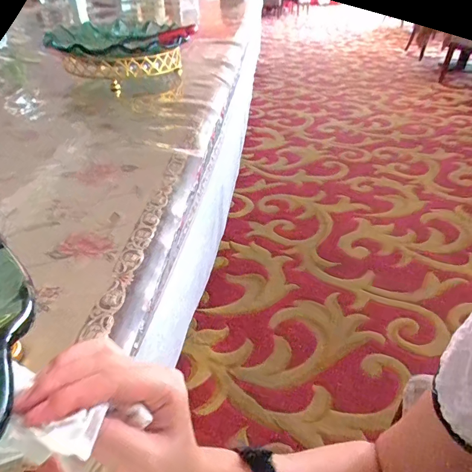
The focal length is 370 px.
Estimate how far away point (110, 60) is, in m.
0.975
